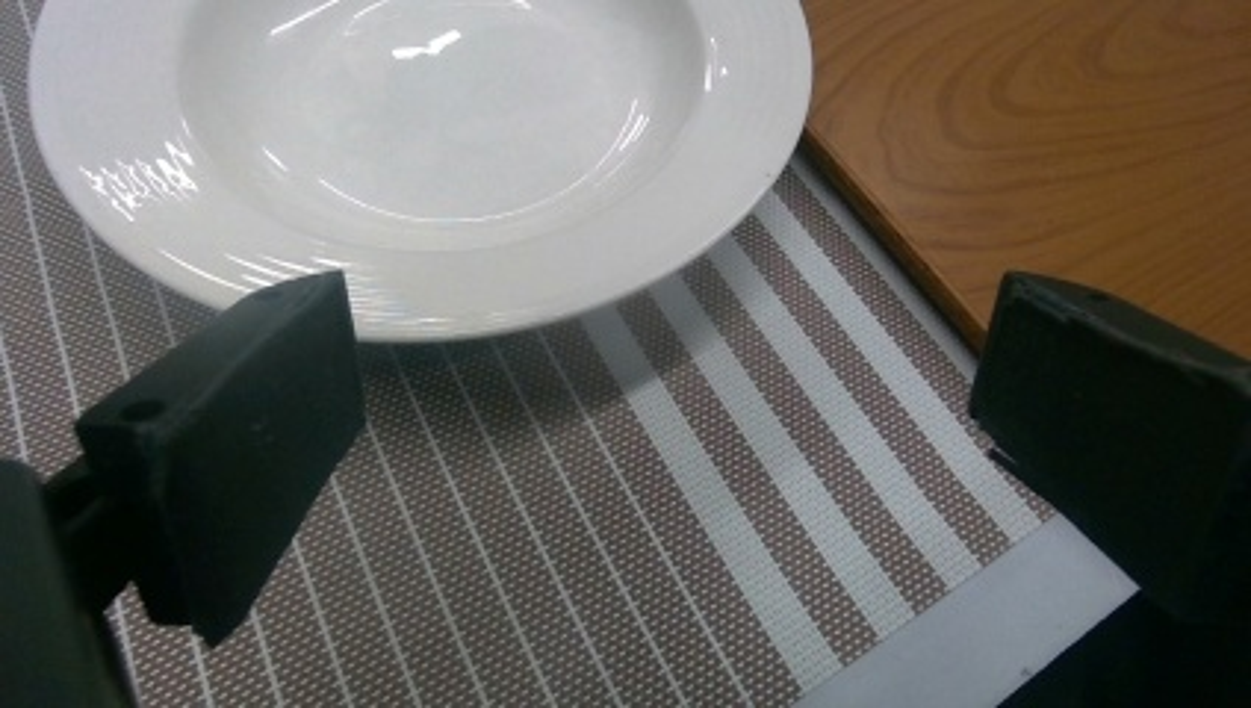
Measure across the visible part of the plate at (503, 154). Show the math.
True span ≈ 17.7 cm
Edge pixels: (51, 171), (777, 171)
Apparent span = 777 - 51 = 726 px
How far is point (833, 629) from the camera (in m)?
0.150
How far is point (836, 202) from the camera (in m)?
0.208
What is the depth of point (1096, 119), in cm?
22.9
